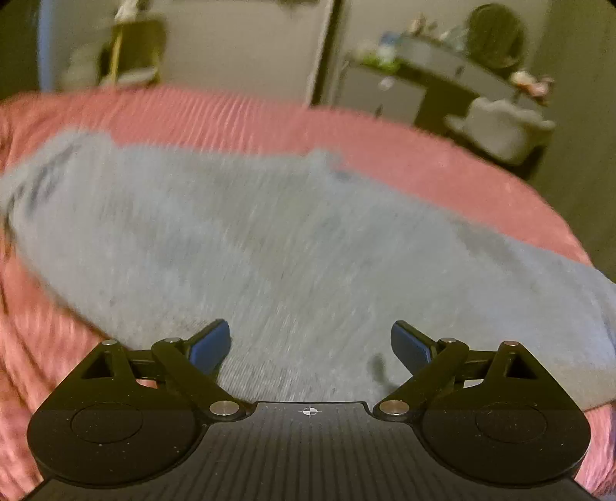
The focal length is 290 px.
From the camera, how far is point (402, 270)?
220 mm

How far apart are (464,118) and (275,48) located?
3.773 ft

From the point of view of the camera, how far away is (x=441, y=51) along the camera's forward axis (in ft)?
3.42

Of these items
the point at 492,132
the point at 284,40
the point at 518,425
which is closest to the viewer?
the point at 518,425

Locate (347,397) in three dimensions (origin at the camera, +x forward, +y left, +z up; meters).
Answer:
(0.149, -0.019, -0.079)

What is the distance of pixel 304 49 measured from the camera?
1391 millimetres

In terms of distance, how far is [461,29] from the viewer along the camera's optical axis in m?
1.13

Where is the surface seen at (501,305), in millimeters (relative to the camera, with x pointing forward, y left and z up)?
(222, -173, -45)

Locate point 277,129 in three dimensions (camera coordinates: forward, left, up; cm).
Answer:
(41.8, 5.4, 19.6)

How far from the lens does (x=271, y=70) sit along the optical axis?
1481mm

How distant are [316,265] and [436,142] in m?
0.49

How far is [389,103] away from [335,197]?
4.200 ft

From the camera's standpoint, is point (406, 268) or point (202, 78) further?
point (202, 78)

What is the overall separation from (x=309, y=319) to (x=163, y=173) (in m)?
0.18

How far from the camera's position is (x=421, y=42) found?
3.474 feet

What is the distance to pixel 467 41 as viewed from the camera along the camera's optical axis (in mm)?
1187

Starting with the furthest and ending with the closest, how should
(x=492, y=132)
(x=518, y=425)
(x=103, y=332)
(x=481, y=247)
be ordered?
(x=492, y=132) → (x=481, y=247) → (x=103, y=332) → (x=518, y=425)

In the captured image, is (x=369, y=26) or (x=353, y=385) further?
(x=369, y=26)

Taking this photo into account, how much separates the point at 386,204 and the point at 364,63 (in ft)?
4.26

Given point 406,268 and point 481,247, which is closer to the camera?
point 406,268

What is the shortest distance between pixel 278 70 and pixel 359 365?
5.854 ft

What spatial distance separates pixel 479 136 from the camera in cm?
116.8

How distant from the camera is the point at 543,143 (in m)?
1.18
